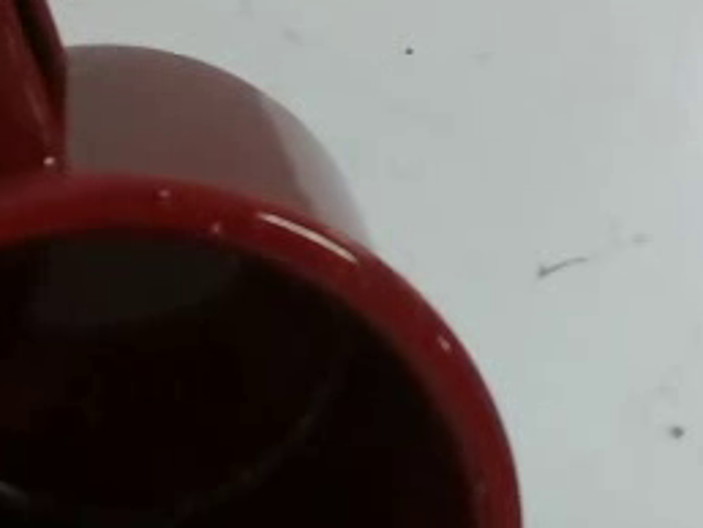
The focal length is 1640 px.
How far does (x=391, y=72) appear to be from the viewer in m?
0.602

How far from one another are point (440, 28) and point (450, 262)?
0.108 metres

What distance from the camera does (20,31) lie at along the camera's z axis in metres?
0.188

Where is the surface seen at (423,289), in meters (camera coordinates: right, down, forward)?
(0.024, 0.009, 0.550)

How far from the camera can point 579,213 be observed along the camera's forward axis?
595 millimetres

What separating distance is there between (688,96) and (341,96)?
5.84 inches

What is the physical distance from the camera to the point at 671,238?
604 millimetres

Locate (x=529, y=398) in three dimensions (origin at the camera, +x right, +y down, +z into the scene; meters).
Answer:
(0.058, 0.044, 0.541)

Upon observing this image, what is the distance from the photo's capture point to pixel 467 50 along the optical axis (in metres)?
0.623

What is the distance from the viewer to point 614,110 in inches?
24.90

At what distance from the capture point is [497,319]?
555 millimetres

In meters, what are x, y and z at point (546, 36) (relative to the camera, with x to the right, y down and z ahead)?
(0.074, -0.087, 0.643)

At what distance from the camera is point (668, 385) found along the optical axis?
1.853 ft

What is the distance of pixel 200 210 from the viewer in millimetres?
174

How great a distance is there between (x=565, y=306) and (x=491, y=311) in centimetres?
2.9
